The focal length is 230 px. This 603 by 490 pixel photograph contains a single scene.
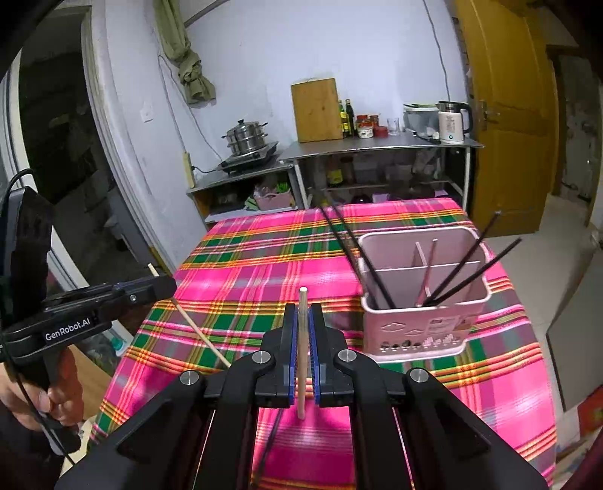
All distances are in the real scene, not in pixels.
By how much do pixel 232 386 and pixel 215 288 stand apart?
1.456ft

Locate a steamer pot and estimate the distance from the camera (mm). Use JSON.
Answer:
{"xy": [247, 138], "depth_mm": 1279}

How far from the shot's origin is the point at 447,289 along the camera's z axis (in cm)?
23.3

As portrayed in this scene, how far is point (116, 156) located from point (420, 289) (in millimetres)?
1475

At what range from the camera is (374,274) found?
0.24 m

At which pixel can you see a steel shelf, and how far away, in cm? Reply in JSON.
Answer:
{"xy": [377, 145], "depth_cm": 110.3}

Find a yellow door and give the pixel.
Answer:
[509,113]

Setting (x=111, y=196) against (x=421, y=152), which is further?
(x=111, y=196)

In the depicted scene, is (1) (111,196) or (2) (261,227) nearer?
(2) (261,227)

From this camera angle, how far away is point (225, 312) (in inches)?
16.33

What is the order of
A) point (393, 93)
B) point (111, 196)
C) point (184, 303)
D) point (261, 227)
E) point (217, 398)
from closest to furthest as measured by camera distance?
point (217, 398) < point (184, 303) < point (261, 227) < point (393, 93) < point (111, 196)

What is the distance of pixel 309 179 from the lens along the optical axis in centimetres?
150.1

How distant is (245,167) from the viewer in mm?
1297

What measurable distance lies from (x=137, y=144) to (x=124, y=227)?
3.435 feet

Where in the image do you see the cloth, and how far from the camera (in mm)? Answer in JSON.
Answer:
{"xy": [245, 264], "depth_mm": 522}

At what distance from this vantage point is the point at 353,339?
0.31m

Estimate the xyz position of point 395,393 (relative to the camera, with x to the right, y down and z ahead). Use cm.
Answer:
(3.2, 4.7, 6.2)

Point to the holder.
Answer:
(422, 302)

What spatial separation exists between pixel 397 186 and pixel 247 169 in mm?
954

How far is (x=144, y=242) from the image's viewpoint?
1636mm

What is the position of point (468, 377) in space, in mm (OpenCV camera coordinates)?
(217, 160, 209)

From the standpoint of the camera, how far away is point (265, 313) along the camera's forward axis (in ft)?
1.29
